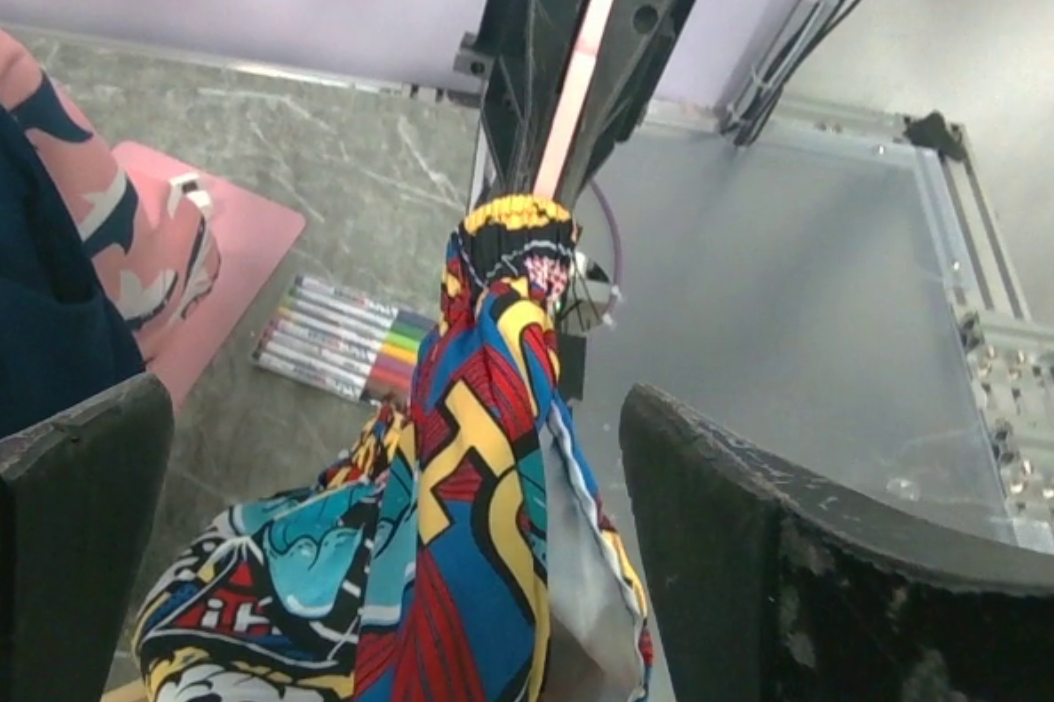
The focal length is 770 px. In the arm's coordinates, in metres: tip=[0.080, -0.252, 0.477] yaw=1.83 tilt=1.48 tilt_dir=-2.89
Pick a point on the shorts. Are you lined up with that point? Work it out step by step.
Shorts: at (500, 457)
Where the gripper would land if lowered straight down: (351, 691)
Gap right in the image ≈ 0.024 m
Gap up in the image ≈ -0.004 m
Image right, in the arm's axes = (cos(yaw), sin(yaw)) = (cos(1.83), sin(1.83)) = (-0.256, 0.967)
Image up, in the arm's axes = (-sin(yaw), cos(yaw)) = (-0.967, -0.256)
Move = gap right · image right + gap up · image up = 0.024 · (-0.256, 0.967) + (-0.004) · (-0.967, -0.256) = (-0.002, 0.024) m
New position = tip + move = (0.080, -0.252) + (-0.002, 0.024) = (0.078, -0.228) m
Length of the move = √((-0.002)² + 0.024²) = 0.024 m
Lined up (within 0.02 m)? 0.024 ≥ 0.02, so no
